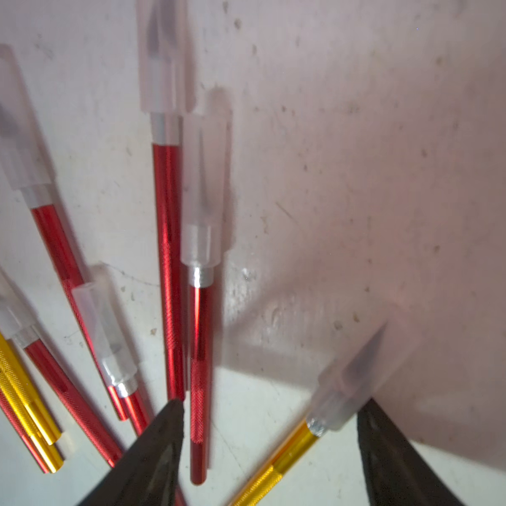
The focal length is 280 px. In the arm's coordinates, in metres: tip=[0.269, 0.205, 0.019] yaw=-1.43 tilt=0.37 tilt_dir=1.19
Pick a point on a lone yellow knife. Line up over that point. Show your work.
Lone yellow knife: pixel (288, 451)
Going straight down, the gripper lands at: (284, 387)
Offset right in the picture ≈ 0.003 m
Offset up in the picture ≈ -0.025 m
Picture right, in the arm's axes = (cos(yaw), sin(yaw)) = (cos(-1.43), sin(-1.43)) = (0.140, -0.990)
Picture up, in the arm's axes = (-sin(yaw), cos(yaw)) = (0.990, 0.140)
Move = offset right · picture right + offset up · picture up = 0.003 · (0.140, -0.990) + (-0.025) · (0.990, 0.140) = (-0.024, -0.006) m
New position = tip + move = (0.269, 0.205) + (-0.024, -0.006) = (0.245, 0.199) m
Length of the move = √((-0.024)² + (-0.006)²) = 0.025 m
Lined up already (within 0.02 m)? 0.025 ≥ 0.02, so no
